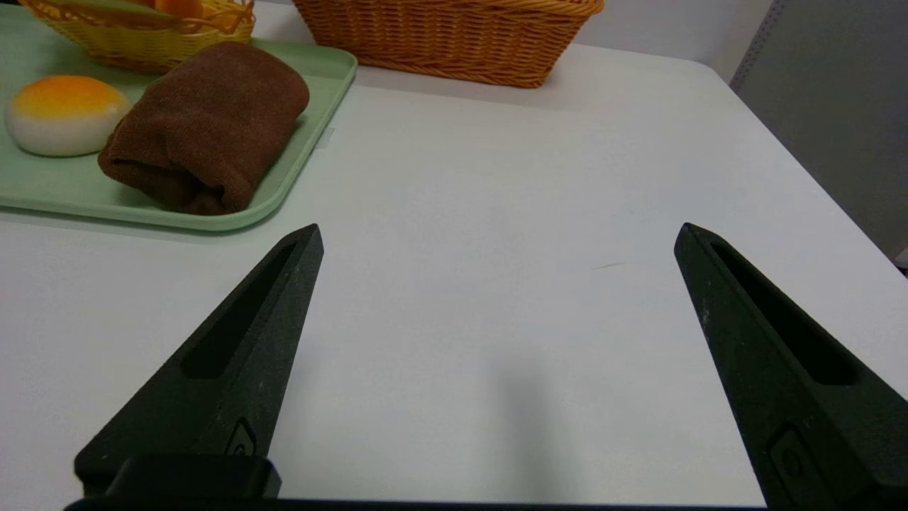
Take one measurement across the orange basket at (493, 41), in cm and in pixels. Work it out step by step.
True span ≈ 23.2 cm
Edges: (318, 43), (569, 43)
Span in pixels = 569 - 318 = 251 px
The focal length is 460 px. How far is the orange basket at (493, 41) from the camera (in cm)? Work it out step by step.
Depth = focal length · true span / span in pixels = 460 · 23.2 / 251 = 42.5 cm
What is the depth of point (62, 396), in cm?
18.1
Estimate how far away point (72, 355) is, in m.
0.194
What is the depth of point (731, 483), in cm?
18.5
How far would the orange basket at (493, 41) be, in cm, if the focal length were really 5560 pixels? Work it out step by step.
Depth = focal length · true span / span in pixels = 5560 · 23.2 / 251 = 513.9 cm
